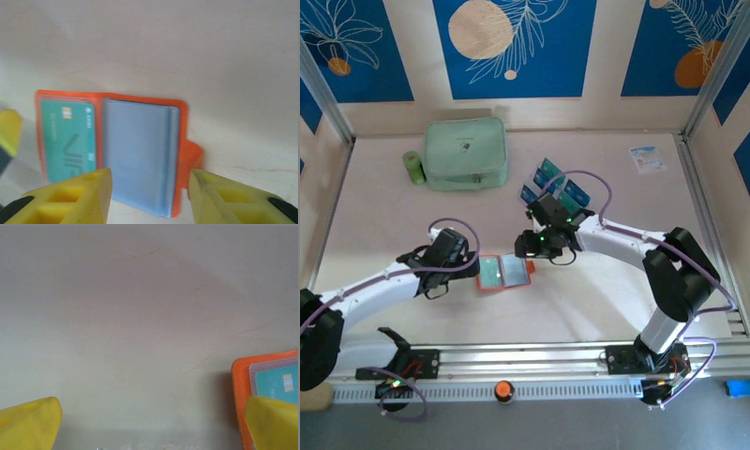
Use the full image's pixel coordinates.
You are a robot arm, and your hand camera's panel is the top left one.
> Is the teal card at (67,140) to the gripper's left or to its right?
Left.
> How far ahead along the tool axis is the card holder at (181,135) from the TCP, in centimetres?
Approx. 4.9 cm.
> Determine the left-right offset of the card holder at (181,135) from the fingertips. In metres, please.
Right by 0.024 m.
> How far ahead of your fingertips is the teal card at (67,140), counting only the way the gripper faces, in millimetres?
Approx. 88 mm.
